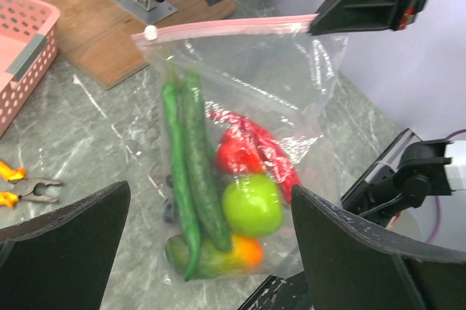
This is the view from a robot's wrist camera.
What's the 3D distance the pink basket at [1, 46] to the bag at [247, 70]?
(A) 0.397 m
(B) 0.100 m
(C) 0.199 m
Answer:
A
